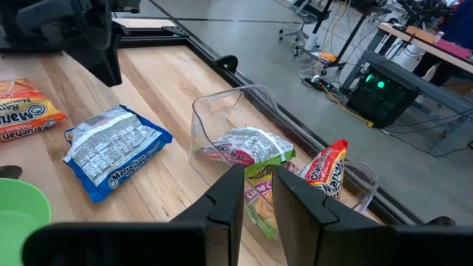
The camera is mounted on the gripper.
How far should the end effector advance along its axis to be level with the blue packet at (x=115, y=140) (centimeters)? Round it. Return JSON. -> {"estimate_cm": 20}
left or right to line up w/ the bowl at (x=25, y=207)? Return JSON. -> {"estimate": "left"}
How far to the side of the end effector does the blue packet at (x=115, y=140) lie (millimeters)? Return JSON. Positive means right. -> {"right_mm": -174}
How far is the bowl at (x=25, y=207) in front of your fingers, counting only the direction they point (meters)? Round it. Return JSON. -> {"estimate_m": 0.12}
